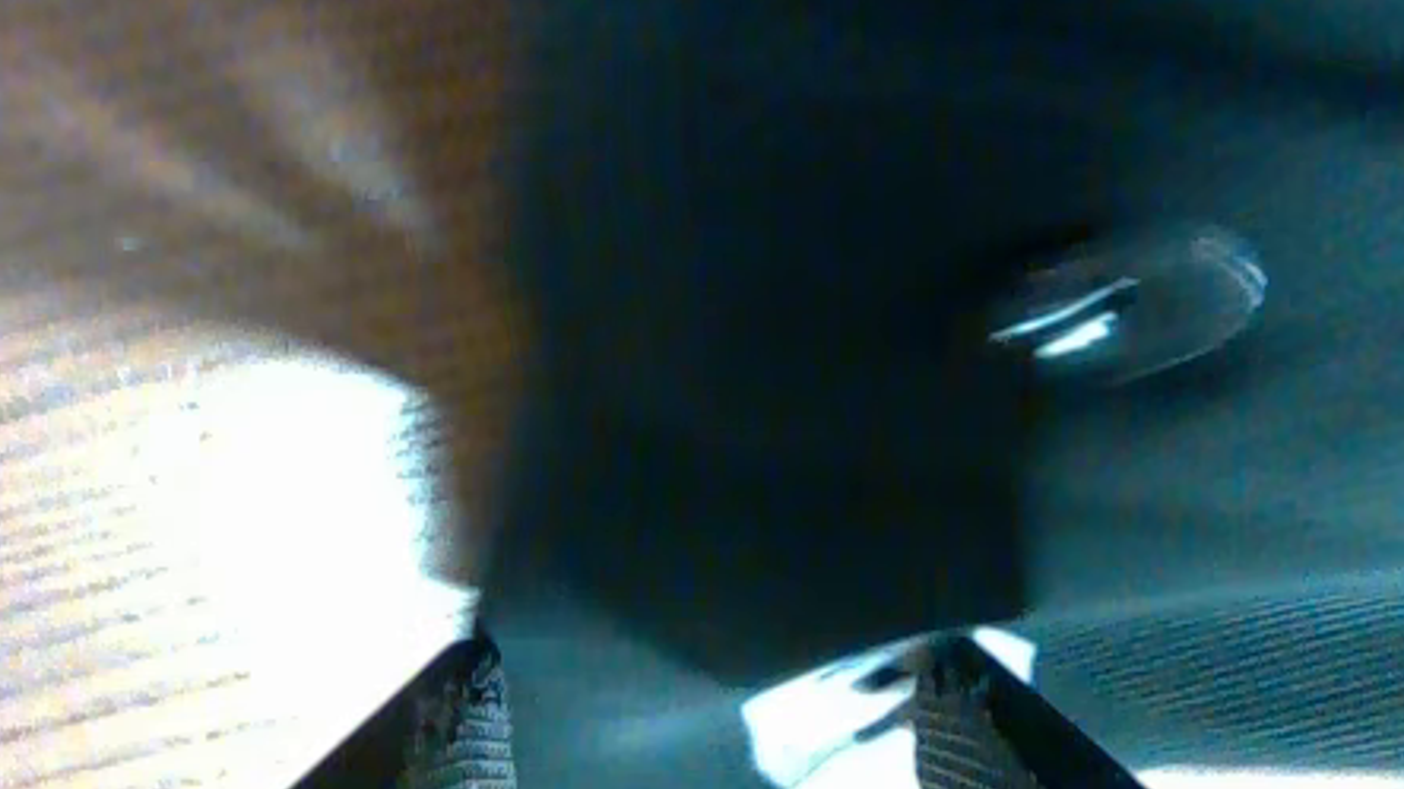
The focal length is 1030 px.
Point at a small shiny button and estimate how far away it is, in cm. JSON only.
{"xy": [1145, 296], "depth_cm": 13.5}
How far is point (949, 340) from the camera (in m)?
0.132
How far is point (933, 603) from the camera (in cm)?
15.0
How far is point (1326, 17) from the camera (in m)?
0.123
